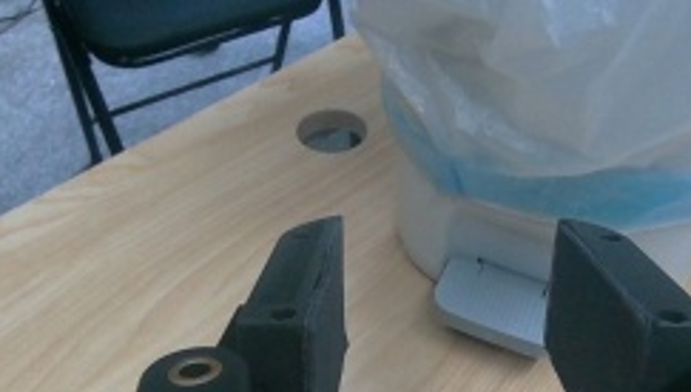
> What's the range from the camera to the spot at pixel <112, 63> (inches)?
35.3 in
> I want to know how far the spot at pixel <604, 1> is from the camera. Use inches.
6.8 in
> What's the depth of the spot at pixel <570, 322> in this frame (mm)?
96 mm
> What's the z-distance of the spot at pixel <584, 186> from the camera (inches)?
9.1 in
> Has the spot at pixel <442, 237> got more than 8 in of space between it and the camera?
yes
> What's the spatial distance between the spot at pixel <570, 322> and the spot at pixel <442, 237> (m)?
0.215 m
